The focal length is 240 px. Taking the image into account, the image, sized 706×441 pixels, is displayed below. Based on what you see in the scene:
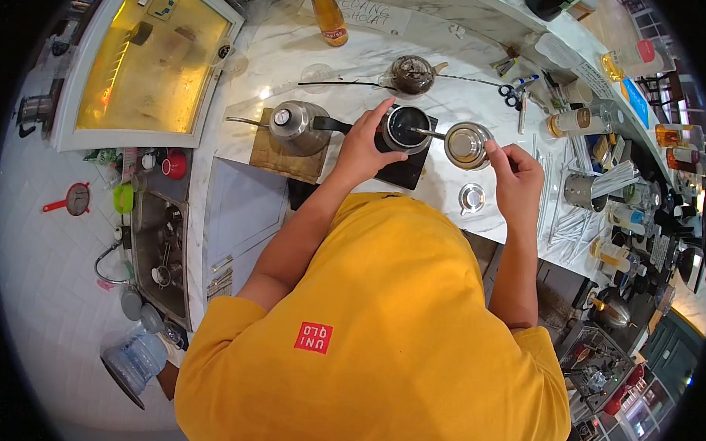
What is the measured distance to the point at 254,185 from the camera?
977 mm

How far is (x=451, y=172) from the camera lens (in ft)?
1.77

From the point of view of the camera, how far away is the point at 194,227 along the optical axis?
65.5 cm

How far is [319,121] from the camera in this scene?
1.389 ft

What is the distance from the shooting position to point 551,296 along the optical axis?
680 millimetres

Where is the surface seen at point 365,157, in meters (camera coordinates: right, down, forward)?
(0.021, -0.106, 0.392)

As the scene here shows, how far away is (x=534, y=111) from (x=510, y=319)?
555 mm

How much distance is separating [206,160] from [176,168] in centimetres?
11.4

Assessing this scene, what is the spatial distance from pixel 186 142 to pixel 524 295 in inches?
33.31

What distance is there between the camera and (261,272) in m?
0.38

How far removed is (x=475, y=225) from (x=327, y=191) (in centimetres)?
39.8

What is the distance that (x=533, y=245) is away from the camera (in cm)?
25.8

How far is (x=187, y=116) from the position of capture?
487 mm

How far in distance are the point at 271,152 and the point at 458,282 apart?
1.722ft

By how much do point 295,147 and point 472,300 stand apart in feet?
1.52

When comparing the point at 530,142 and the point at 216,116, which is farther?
the point at 216,116

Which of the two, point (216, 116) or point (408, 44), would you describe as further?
point (216, 116)

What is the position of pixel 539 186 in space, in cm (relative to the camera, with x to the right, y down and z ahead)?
(24.1, -4.7, 23.6)

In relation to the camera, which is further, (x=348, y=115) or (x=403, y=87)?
(x=348, y=115)

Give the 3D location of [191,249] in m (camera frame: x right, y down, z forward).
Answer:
(-0.561, 0.097, 0.677)

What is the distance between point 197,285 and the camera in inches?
27.64
